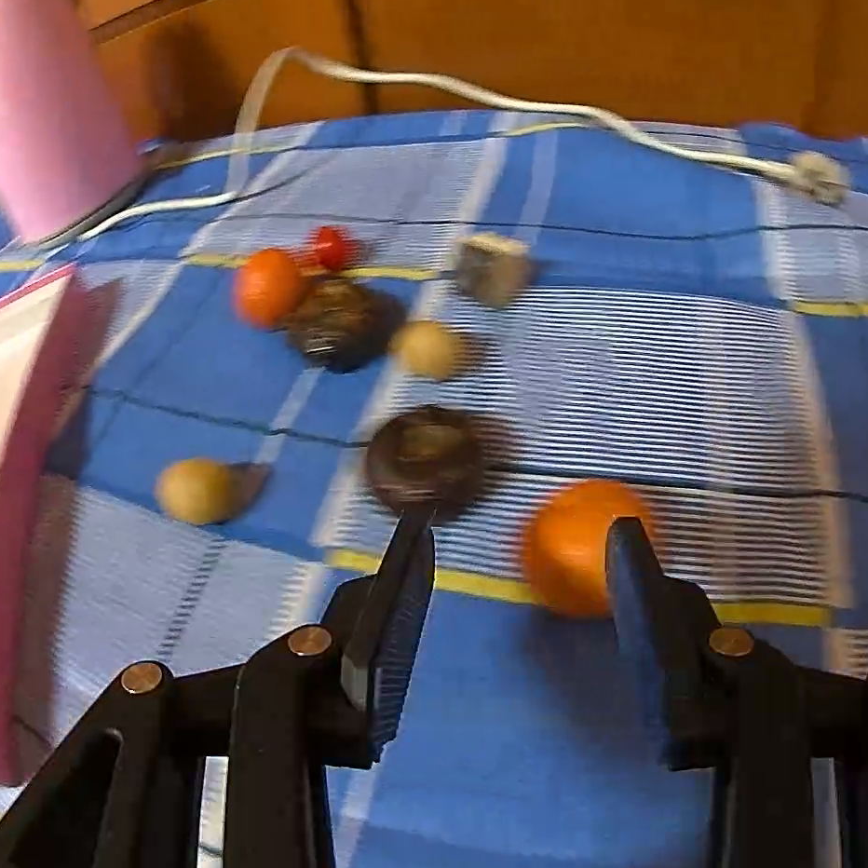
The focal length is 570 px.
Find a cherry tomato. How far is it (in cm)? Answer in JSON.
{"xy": [332, 248], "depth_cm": 27.8}
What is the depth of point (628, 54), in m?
0.390
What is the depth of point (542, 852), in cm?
11.0
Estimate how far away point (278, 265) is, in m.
0.243
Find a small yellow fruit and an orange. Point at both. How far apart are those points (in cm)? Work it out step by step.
Small yellow fruit: pixel (196, 492), depth ≈ 17.5 cm
Orange: pixel (564, 542), depth ≈ 14.3 cm
Difference in the image plane ≈ 12.4 cm
Depth difference = 17.5 - 14.3 = 3.2 cm
Straight-line distance = sqrt(difference in the image plane^2 + depth difference^2) = sqrt(12.4^2 + 3.2^2) = 12.8 cm
